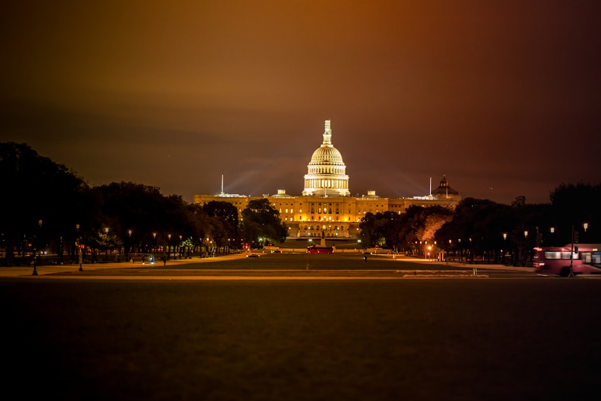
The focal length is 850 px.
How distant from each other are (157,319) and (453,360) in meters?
10.7

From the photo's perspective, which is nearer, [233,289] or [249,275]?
[233,289]

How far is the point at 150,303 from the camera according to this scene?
102ft

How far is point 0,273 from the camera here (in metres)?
54.8

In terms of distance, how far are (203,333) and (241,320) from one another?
136 inches

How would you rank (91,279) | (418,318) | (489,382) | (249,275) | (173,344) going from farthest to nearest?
(249,275), (91,279), (418,318), (173,344), (489,382)

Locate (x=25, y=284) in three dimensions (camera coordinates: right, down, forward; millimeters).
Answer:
(-13642, 4187, 42392)

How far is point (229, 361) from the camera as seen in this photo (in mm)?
17457

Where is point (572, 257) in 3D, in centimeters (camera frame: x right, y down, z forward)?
(1869, 392, 5867)

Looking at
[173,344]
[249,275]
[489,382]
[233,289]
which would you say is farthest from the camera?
[249,275]

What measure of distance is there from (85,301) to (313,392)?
1893 centimetres

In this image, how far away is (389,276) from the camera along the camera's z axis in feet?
189

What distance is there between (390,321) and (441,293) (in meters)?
13.9

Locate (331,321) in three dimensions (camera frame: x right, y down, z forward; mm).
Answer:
(899, 3528, 24814)

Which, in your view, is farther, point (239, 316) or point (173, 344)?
point (239, 316)

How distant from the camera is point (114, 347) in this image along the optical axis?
63.9 ft

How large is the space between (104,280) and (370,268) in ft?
105

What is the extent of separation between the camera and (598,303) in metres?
32.9

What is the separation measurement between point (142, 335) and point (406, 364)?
7572 mm

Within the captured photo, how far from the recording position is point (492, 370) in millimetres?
16795

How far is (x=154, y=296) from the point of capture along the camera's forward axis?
115 ft

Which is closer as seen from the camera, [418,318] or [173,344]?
[173,344]

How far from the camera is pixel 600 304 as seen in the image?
32.0m
